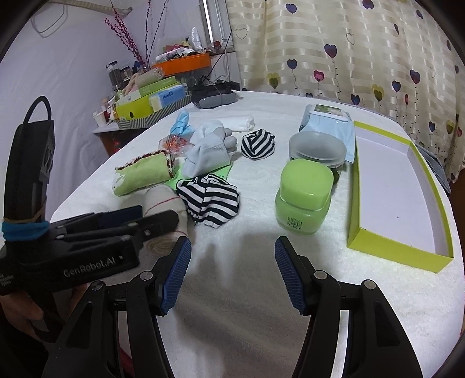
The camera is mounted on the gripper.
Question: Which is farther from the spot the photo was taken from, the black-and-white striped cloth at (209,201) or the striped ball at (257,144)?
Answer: the striped ball

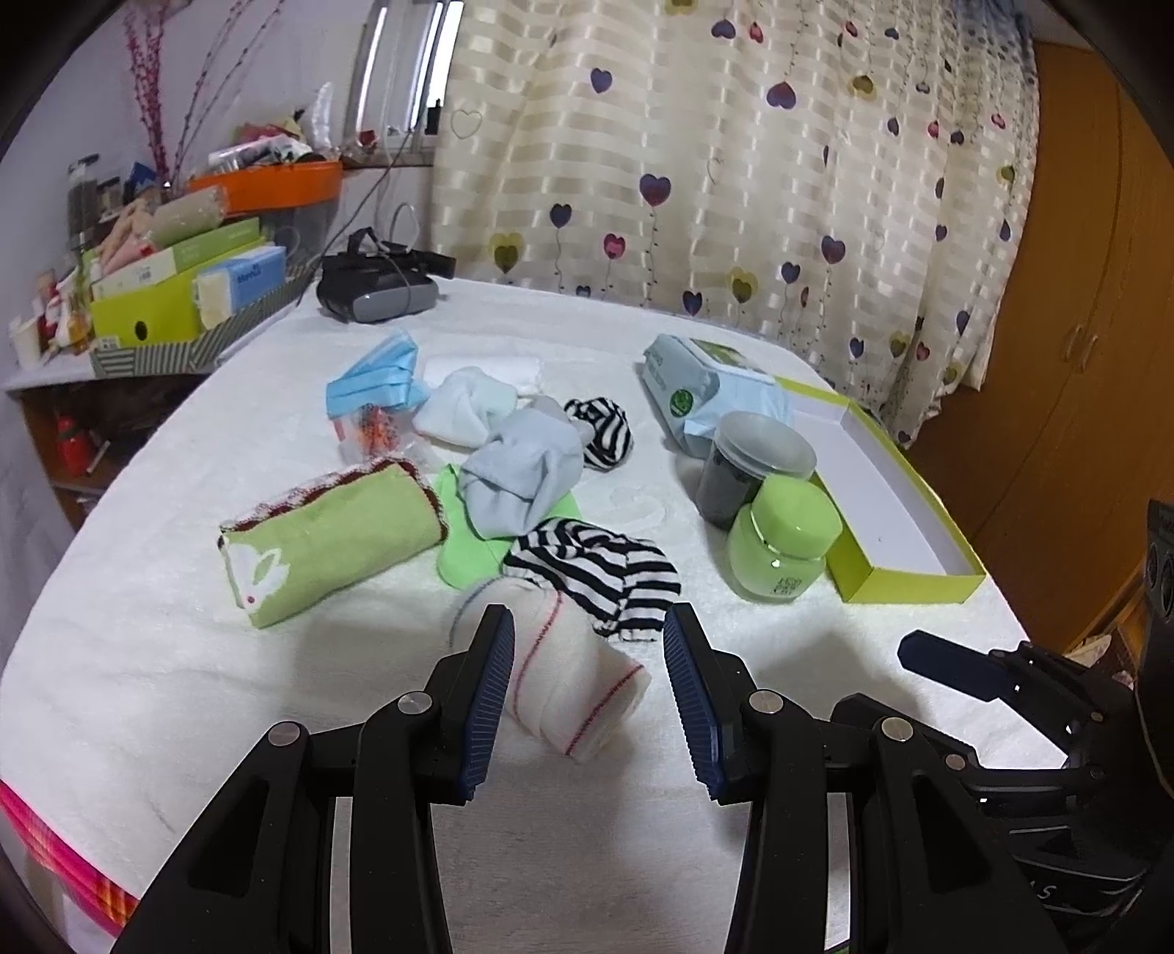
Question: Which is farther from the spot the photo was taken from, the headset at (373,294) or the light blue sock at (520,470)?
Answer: the headset

